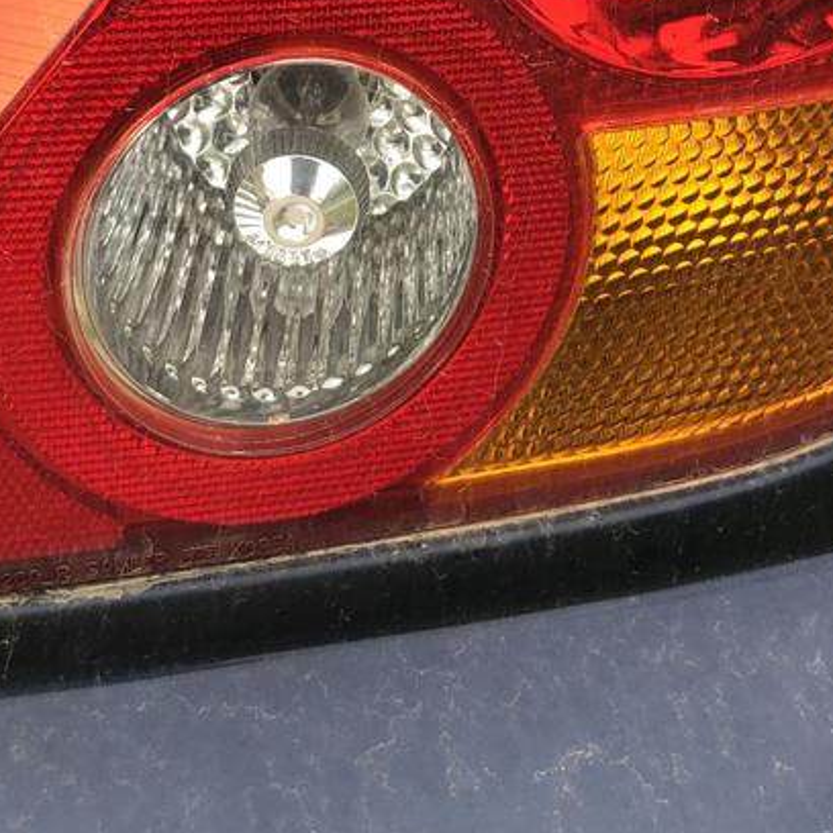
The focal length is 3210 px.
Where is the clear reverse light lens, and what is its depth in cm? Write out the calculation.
Location: (274, 246)
Opposite edges: (92, 354), (456, 137)
Size in the image = √((456 − 92)² + (354 − 137)²) = 424 px
True size ≈ 8.9 cm
Distance from the camera = focal length × true size ÷ size in the image = 3210 × 8.9 ÷ 424 = 67.4 cm
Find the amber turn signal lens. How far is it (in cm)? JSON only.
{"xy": [811, 254], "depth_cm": 70.7}
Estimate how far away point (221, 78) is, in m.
0.667
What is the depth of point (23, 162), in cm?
66.6
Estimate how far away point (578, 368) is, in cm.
70.1
